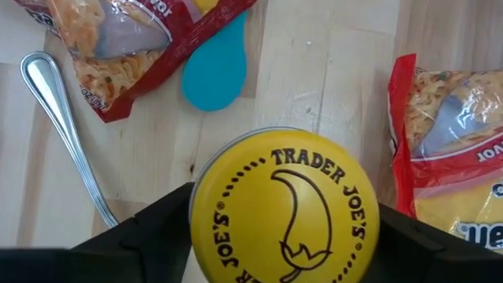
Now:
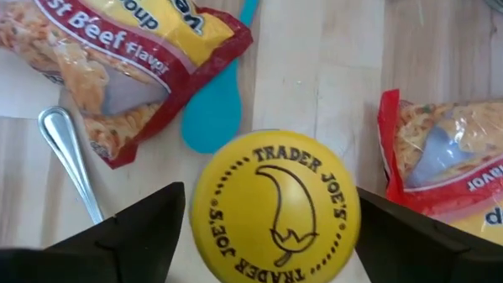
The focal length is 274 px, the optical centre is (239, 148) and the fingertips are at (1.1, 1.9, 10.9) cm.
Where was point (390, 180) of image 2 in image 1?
[398, 150]
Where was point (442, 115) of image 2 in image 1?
[457, 83]
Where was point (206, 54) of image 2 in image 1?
[213, 1]
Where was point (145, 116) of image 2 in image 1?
[143, 65]
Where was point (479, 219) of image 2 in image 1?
[486, 190]
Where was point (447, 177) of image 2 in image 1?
[457, 148]
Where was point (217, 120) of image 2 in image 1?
[221, 76]
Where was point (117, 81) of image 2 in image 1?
[113, 20]
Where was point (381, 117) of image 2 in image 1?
[393, 84]
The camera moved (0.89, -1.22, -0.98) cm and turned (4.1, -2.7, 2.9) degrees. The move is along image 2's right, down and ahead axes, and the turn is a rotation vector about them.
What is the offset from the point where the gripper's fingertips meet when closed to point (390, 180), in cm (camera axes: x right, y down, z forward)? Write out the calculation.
Match in image 1: (398, 150)
Lens distortion: small
With the camera's turn undone = (398, 150) rotated by (-4.1, 2.7, -2.9) degrees = (417, 161)
Disparity in x = 417 − 390 = 27 px
Pixels from centre = 417 − 239 = 178 px
Depth = (focal length × move right − pixels from centre × move ahead) ÷ disparity = (274 × 0.89 − 178 × (-0.98)) ÷ 27 = (243.86 − (-174.44)) ÷ 27 = 418.3 ÷ 27 = 15.5 cm
Right of the camera = (x − centre x) × depth ÷ focal length = (390 − 239) × 15.5 ÷ 274 = 8.5 cm
Down from the camera = (y − centre y) × depth ÷ focal length = (180 − 148) × 15.5 ÷ 274 = 1.8 cm
From the fingertips = (right, down, depth) − fingertips = (8.5, 1.8, 15.5) − (1.1, 1.9, 10.9) = (7.4, -0.1, 4.6) cm
Between the fingers? no
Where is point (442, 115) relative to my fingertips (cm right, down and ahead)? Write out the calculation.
Match in image 1: (457, 83)
Lens distortion: small
With the camera's turn undone = (457, 83) rotated by (-4.1, 2.7, -2.9) degrees = (472, 90)
Disparity in x = 472 − 442 = 30 px
Pixels from centre = 472 − 239 = 233 px
Depth = (focal length × move right − pixels from centre × move ahead) ÷ disparity = (274 × 0.89 − 233 × (-0.98)) ÷ 30 = (243.86 − (-228.34)) ÷ 30 = 472.2 ÷ 30 = 15.7 cm
Right of the camera = (x − centre x) × depth ÷ focal length = (442 − 239) × 15.7 ÷ 274 = 11.6 cm
Down from the camera = (y − centre y) × depth ÷ focal length = (115 − 148) × 15.7 ÷ 274 = -1.9 cm
From the fingertips = (right, down, depth) − fingertips = (11.6, -1.9, 15.7) − (1.1, 1.9, 10.9) = (10.5, -3.8, 4.8) cm
Between the fingers? no
